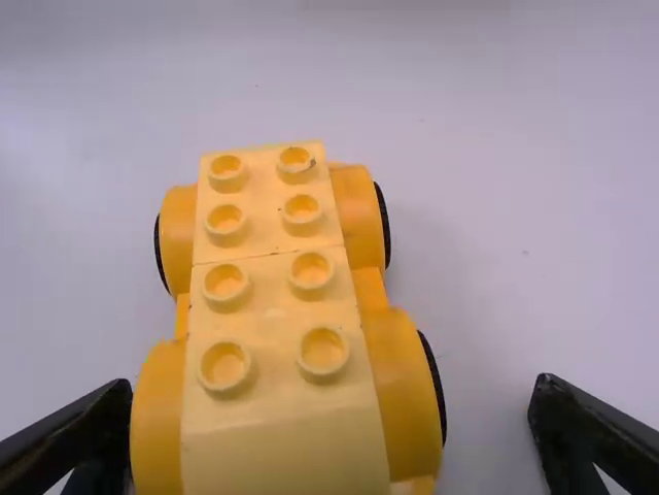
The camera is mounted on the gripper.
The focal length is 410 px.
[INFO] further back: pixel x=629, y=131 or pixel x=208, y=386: Pixel x=629, y=131.
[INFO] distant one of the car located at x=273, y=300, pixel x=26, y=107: Pixel x=26, y=107.
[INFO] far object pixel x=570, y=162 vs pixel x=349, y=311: Pixel x=570, y=162.
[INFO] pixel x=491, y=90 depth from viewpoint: 18 cm.
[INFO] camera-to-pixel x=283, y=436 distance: 6 cm.
